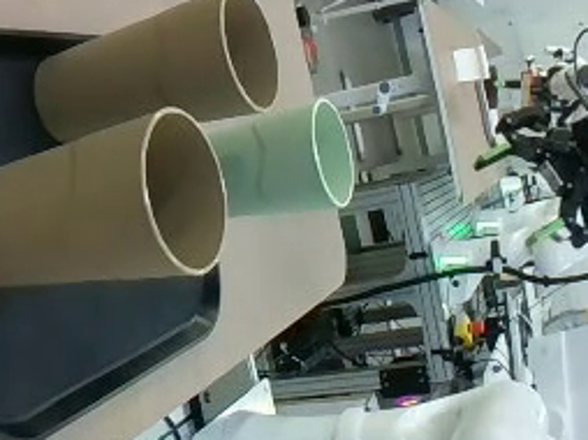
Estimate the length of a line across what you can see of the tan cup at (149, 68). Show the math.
Real size ≈ 16.4 cm
Endpoints: (35, 91), (272, 44)
Apparent size = √((272 - 35)² + (91 - 44)²) = 242 px
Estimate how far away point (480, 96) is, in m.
2.499
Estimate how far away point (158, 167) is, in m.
0.464
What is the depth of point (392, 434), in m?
0.976
